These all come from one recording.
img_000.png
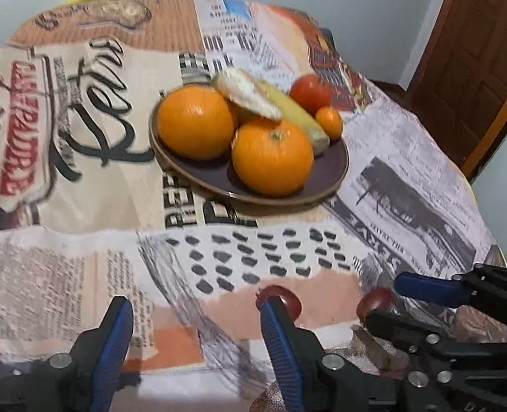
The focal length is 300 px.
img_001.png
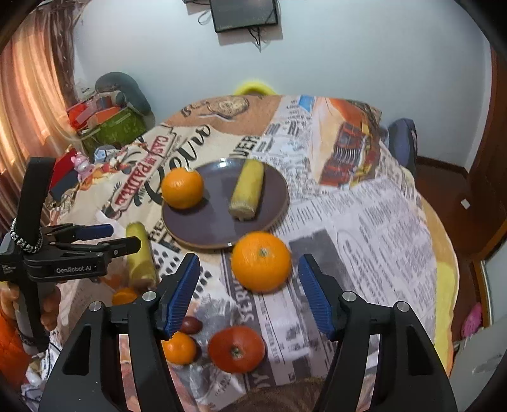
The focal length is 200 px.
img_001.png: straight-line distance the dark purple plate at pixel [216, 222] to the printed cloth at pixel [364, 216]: 21.5 centimeters
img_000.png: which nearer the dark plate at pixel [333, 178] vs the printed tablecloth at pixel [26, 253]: the printed tablecloth
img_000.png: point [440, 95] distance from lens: 173.8 centimeters
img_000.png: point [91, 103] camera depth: 27.3 centimeters
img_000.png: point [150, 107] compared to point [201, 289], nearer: point [201, 289]
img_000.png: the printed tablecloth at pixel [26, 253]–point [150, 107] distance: 21.0 centimeters
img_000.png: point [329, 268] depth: 21.3 centimeters
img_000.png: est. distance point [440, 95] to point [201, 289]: 224.4 centimeters
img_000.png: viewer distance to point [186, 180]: 24.0 centimeters
